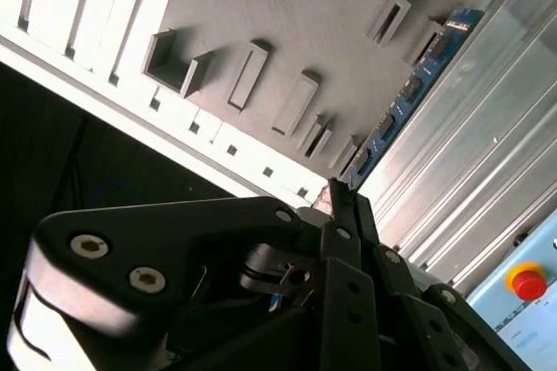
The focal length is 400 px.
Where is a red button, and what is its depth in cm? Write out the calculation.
Position in the image: (530, 286)
Edges: (518, 274), (540, 296)
Size in pixels = sqrt((540 - 518)^2 + (296 - 274)^2) = 31 px
True size ≈ 3.0 cm
Depth = focal length * true size / size in pixels = 400 * 3.0 / 31 = 38.7 cm
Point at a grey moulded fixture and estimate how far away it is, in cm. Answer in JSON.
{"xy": [179, 75], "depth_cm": 33.0}
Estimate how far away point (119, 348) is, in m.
0.07
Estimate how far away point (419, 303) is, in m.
0.11
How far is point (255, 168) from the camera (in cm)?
39.0
